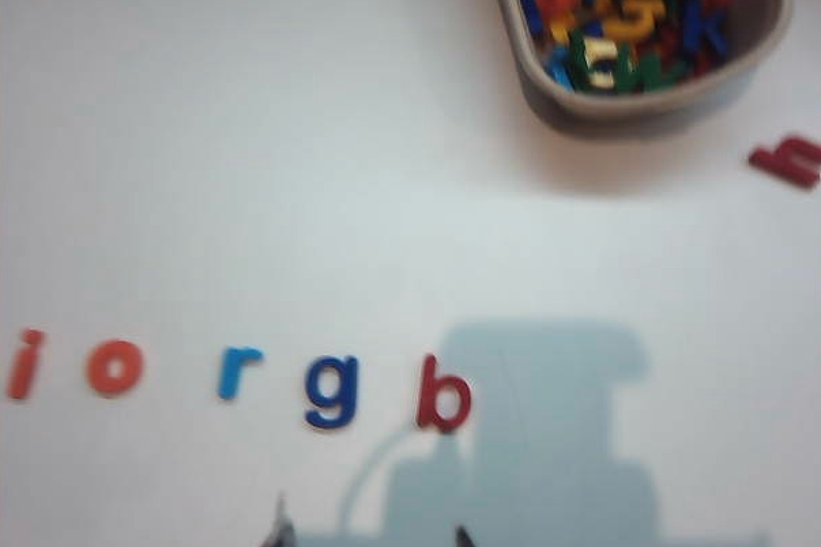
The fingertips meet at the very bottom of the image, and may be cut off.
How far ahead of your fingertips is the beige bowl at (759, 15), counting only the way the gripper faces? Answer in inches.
9.2 inches.
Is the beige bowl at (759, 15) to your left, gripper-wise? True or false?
False.
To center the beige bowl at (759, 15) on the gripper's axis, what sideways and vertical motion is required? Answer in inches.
Right 5.8 inches, then up 1.8 inches.
